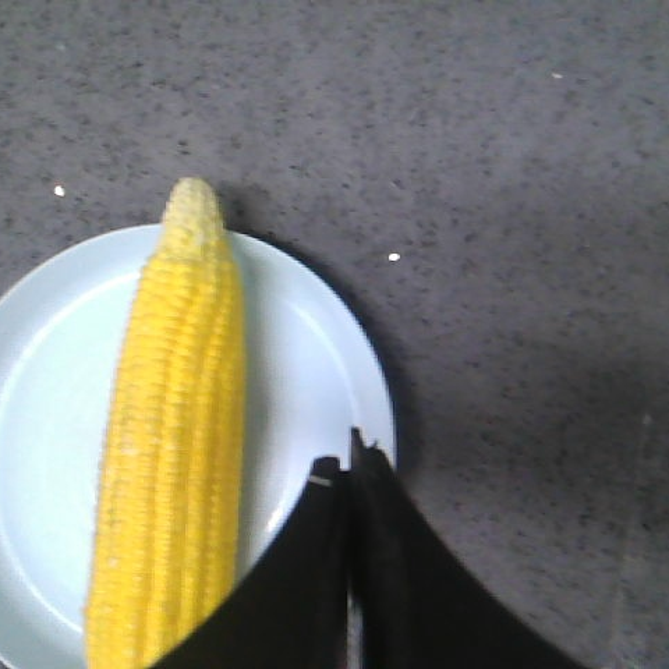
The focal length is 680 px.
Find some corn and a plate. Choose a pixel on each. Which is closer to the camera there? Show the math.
Corn: at (163, 567), depth ≈ 22.6 cm
Plate: at (17, 425), depth ≈ 28.3 cm
Comparison: 22.6 < 28.3
Closer: corn
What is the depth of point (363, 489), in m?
0.098
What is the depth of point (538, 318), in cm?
27.0
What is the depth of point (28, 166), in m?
0.304
